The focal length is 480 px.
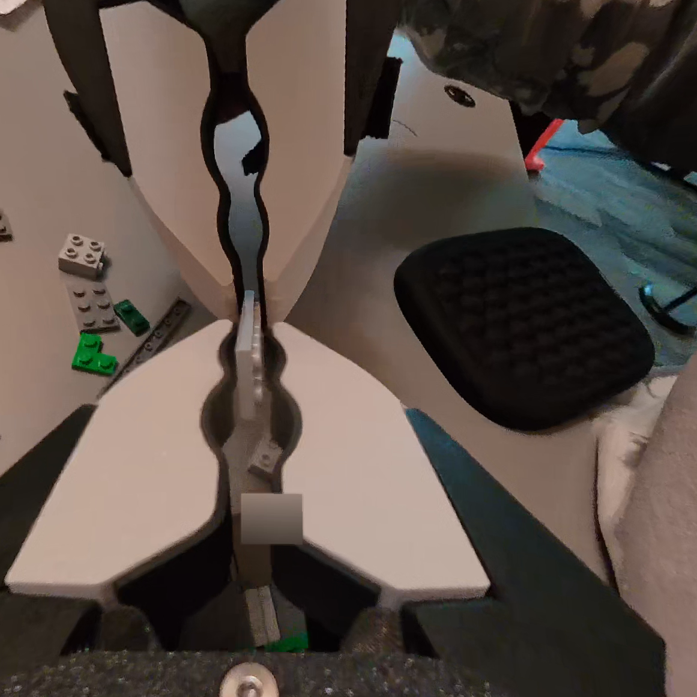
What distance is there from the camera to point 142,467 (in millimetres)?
75

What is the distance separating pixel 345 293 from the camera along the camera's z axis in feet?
0.90

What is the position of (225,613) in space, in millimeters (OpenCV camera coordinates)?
(-42, 89, 154)

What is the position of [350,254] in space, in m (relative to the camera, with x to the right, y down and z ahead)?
(-0.003, -0.056, 0.297)

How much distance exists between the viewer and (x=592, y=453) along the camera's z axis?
29.6cm

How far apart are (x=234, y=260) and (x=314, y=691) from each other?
11.6 centimetres

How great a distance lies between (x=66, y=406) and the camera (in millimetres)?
166

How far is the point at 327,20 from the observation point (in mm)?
127

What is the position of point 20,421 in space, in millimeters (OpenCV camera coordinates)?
(-119, 27, 155)

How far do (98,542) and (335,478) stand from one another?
0.04m

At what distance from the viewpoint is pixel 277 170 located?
13.3 centimetres

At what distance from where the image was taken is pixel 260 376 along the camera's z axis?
0.11 meters

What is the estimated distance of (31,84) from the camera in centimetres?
25.1

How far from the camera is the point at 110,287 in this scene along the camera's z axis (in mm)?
204

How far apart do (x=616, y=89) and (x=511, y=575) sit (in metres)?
0.32
